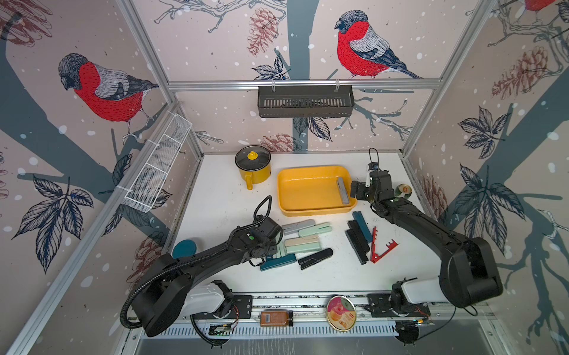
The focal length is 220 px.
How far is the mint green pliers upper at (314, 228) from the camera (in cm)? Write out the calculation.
Actual span ≈ 14.8 cm
Edges: (297, 232), (331, 225)
Span in the image = √((331 − 297)² + (232 − 225)²) = 35 px
Distance from the camera = focal length × actual span ÷ span in the image = 220 × 14.8 ÷ 35 = 93.0 cm
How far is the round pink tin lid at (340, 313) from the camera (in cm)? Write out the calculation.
Actual span ≈ 9.7 cm
Edges: (325, 313), (355, 313)
Span in the image = 355 − 325 = 30 px
Distance from the camera = focal length × actual span ÷ span in the image = 220 × 9.7 ÷ 30 = 71.1 cm
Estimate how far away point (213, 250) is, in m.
0.527
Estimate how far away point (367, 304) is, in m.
0.758
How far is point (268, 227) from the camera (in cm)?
67.8
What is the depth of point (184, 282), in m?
0.420
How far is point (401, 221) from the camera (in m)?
0.602
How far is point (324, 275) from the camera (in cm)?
82.5
